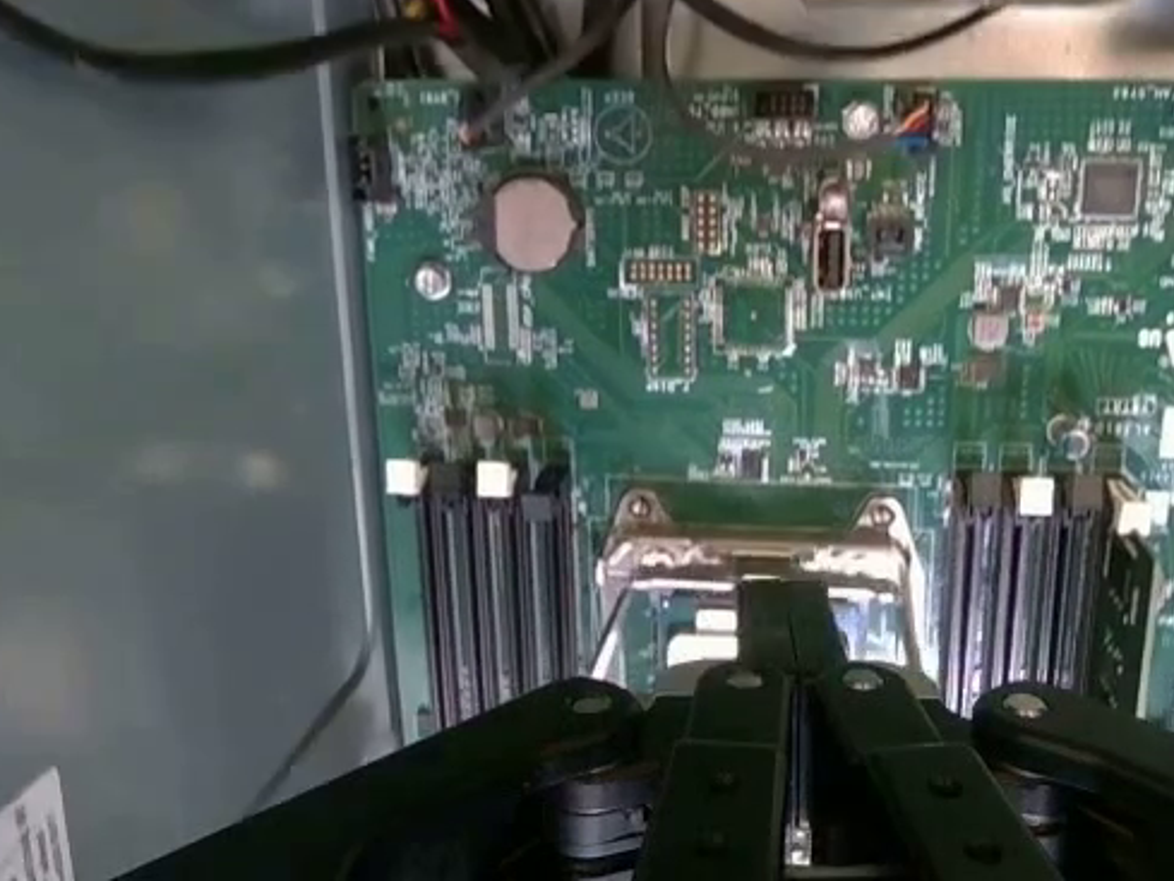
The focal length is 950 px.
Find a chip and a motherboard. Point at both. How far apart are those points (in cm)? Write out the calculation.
Chip: at (1110, 183), depth ≈ 19.6 cm
Motherboard: at (1019, 363), depth ≈ 20.6 cm
Gap across the image ≈ 4.1 cm
Depth gap = 20.6 - 19.6 = 1.0 cm
Distance = √(gap across the image² + depth gap²) = √(4.1² + 1.0²) = 4.2 cm
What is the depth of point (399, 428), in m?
0.22
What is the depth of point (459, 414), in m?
0.22
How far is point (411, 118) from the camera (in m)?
0.21
